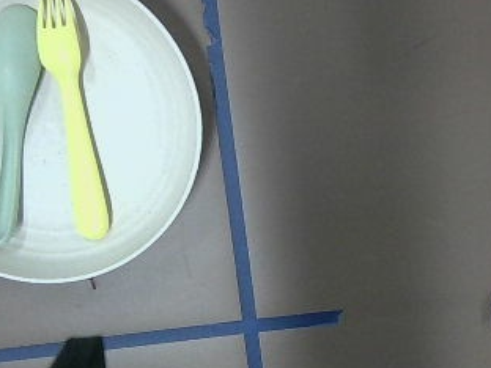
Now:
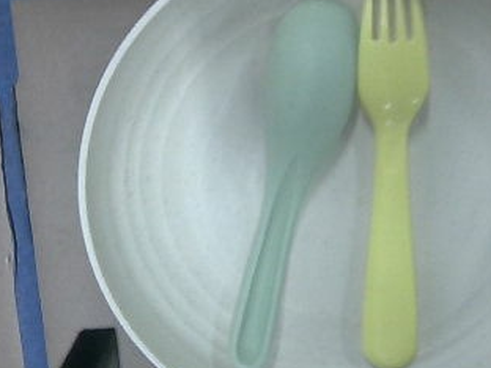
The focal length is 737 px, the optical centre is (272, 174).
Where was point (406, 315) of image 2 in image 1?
[98, 201]
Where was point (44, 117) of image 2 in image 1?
out of view
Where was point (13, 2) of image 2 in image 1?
out of view
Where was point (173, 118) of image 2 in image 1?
out of view
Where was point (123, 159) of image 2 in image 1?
out of view
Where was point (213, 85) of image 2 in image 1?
out of view
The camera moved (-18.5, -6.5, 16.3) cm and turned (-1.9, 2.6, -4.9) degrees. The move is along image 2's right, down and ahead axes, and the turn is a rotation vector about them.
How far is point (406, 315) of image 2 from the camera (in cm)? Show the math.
Same point in image 1: (98, 201)
Lens distortion: small
With the camera's turn undone = (98, 201) rotated by (1.9, -2.6, 4.9) degrees = (62, 160)
Parallax in x = 62 − 406 = -344 px
Pixels from centre = 62 − 272 = -210 px
Depth = (focal length × move right − pixels from centre × move ahead) ÷ parallax = (737 × (-18.5) − (-210) × 16.3) ÷ (-344) = (-13634.5 − (-3423)) ÷ (-344) = -10211.5 ÷ (-344) = 29.7 cm
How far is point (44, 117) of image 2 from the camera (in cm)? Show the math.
Same point in image 1: out of view, so can't triangulate
Depth ≈ 29.0 cm
